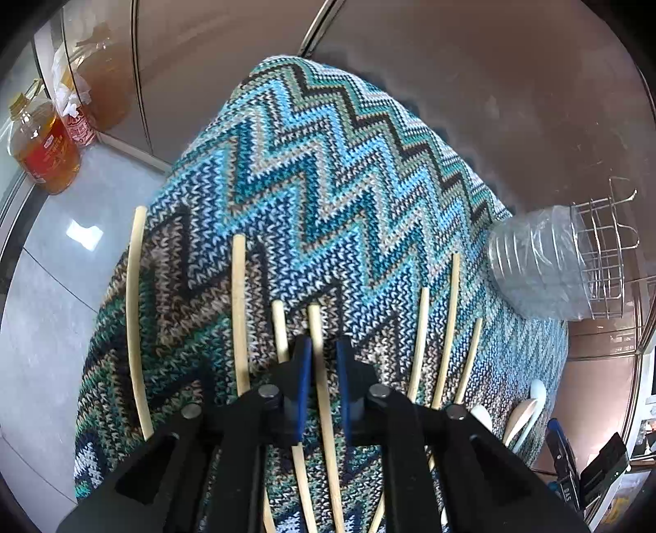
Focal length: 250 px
Prompt: what is distance of the spot at x=154, y=255 to the camera
In cm, please.
Response: 9.0

Prompt: Please tell me whether the spot at x=274, y=408 or the spot at x=265, y=376 is farther from the camera.
Response: spot at x=265, y=376

Prompt: Please identify which of the spot at x=360, y=156 and the spot at x=429, y=427 is nearest the camera.
Response: spot at x=429, y=427

Prompt: Which is further into the scene, the spot at x=442, y=304 or the spot at x=145, y=452?
Response: spot at x=442, y=304

Prompt: What distance is there between the spot at x=265, y=376 and the spot at x=442, y=304 (cm)?
Response: 12.6

